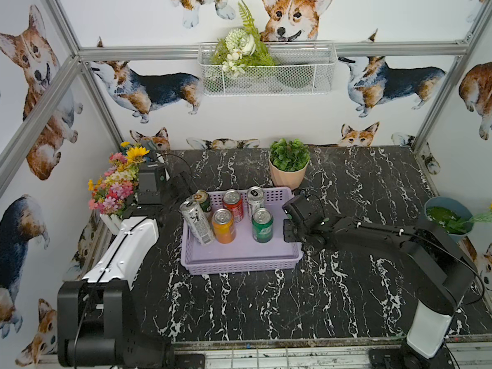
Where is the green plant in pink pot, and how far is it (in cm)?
(288, 160), 101.9 cm
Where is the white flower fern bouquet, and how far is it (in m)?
(243, 47), 0.789 m
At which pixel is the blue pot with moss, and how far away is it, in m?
(464, 215), 0.915 m
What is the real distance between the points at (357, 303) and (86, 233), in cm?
85.1
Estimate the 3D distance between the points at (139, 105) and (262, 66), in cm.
51.4
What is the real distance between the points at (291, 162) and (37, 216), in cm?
71.9
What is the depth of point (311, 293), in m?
0.873
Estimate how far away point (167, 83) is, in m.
1.044
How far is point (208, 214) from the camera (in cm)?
96.3
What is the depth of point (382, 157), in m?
1.222
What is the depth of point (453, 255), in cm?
51.1
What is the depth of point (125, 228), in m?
0.579
